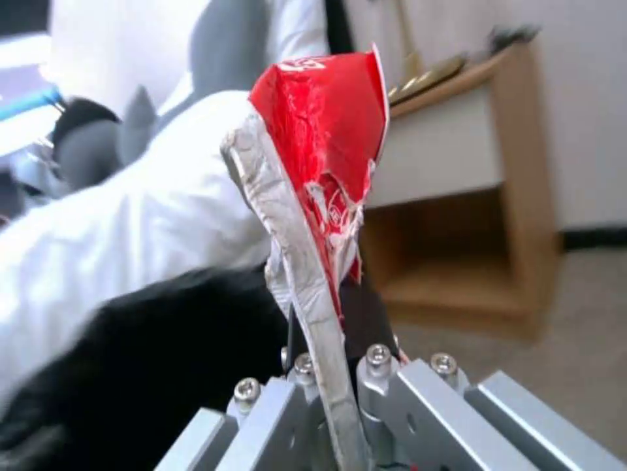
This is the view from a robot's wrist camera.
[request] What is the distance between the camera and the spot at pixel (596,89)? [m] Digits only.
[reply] 0.695
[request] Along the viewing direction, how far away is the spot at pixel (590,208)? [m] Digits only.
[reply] 0.765
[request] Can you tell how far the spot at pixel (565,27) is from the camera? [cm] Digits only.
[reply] 69.7
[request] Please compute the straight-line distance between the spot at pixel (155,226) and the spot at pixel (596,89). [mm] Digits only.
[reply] 930
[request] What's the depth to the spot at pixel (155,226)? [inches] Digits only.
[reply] 22.1
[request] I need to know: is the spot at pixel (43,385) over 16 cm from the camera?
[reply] yes
